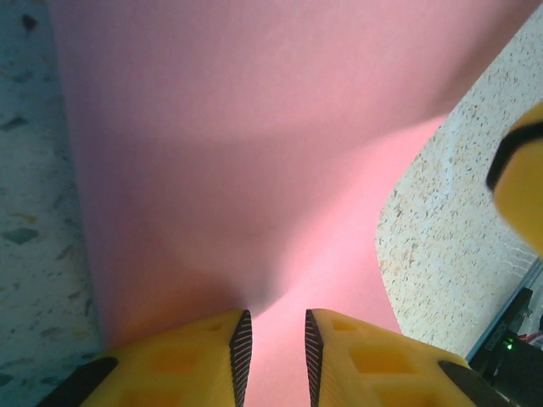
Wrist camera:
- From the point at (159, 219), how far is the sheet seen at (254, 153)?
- 2.5 centimetres
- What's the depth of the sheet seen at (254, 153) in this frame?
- 7.4 centimetres
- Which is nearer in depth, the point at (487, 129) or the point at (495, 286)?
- The point at (487, 129)
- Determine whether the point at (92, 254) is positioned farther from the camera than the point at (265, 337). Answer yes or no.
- No
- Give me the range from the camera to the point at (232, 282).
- 8.3 centimetres
